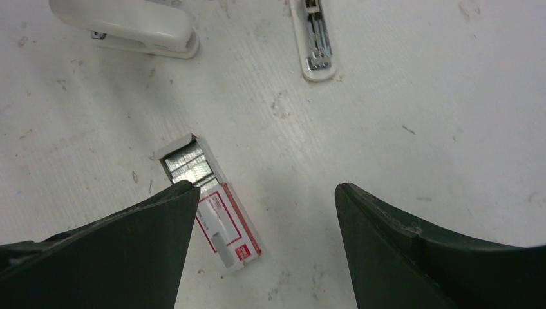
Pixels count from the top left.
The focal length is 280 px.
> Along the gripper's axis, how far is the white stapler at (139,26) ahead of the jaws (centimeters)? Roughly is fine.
14 cm.
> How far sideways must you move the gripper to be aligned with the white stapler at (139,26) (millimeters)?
101 mm to the left.
